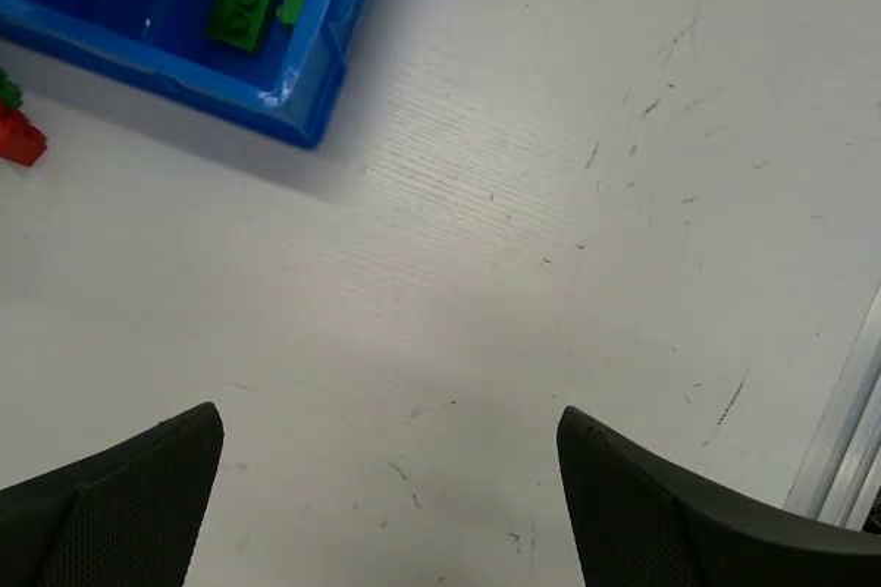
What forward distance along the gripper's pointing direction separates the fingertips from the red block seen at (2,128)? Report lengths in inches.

9.5 inches along the approach axis.

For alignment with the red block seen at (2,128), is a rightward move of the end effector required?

no

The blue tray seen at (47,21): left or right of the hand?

I'd say left.

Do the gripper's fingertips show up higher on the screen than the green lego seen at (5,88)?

No.

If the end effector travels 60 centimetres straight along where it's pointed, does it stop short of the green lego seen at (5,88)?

no

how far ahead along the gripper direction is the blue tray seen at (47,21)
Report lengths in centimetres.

The blue tray seen at (47,21): 22.6 centimetres.

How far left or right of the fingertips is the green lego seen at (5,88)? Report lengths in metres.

0.252 metres to the left, more or less.

